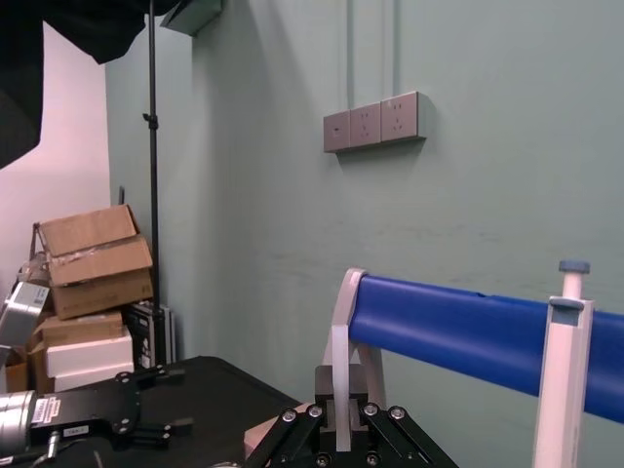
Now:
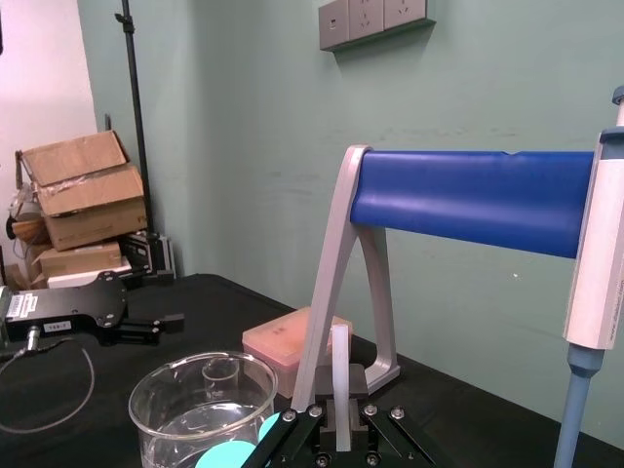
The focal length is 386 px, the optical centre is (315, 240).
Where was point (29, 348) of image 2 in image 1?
[50, 455]
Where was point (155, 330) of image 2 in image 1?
[166, 435]
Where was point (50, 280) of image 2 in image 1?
[49, 350]
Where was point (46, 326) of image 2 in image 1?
[66, 430]
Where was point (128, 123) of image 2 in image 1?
[142, 199]
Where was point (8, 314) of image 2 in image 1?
[33, 419]
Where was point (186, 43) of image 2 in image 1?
[202, 132]
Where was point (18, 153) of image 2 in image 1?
[35, 225]
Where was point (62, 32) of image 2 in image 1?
[89, 114]
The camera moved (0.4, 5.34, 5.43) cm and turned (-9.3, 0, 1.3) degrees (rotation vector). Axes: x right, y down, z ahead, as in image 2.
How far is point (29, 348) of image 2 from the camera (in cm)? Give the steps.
Same point in image 1: (50, 455)
Lens distortion: small
Without the rotation = (50, 455) rotated by (9.3, 0, -1.3) degrees = (73, 384)
Parallax in x = 73 - 29 = 44 px
Pixels from centre = 73 - 315 = -242 px
Depth = (focal length · move right - pixels from centre · move ahead) / parallax = (386 · 0.4 - (-242) · 5.43) / 44 = (154.4 - (-1314.06)) / 44 = 1468.46 / 44 = 33.4 cm
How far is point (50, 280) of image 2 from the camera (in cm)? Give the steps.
Same point in image 1: (49, 350)
Lens distortion: small
Without the rotation = (49, 350) rotated by (9.3, 0, -1.3) degrees = (60, 290)
Parallax in x = 60 - 50 = 10 px
Pixels from centre = 60 - 315 = -255 px
Depth = (focal length · move right - pixels from centre · move ahead) / parallax = (386 · 0.4 - (-255) · 5.43) / 10 = (154.4 - (-1384.65)) / 10 = 1539.05 / 10 = 153.9 cm
